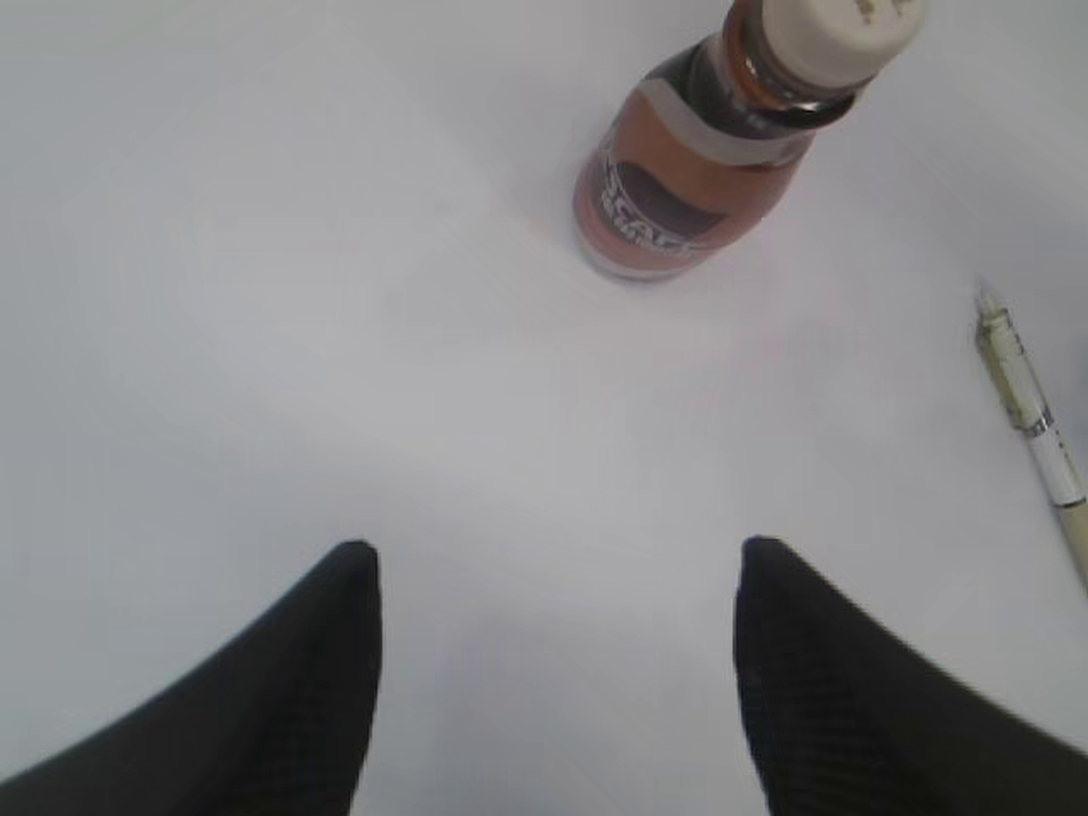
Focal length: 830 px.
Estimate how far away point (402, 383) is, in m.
0.301
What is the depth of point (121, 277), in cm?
28.8
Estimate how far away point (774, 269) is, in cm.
33.4
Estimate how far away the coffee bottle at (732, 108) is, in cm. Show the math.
Physical span: about 4.5 cm
Endpoints: (673, 58), (799, 164)
Span in the image = sqrt((799 - 673)^2 + (164 - 58)^2) = 165 px
Distance = focal length * physical span / span in the image = 830 * 4.5 / 165 = 22.6 cm
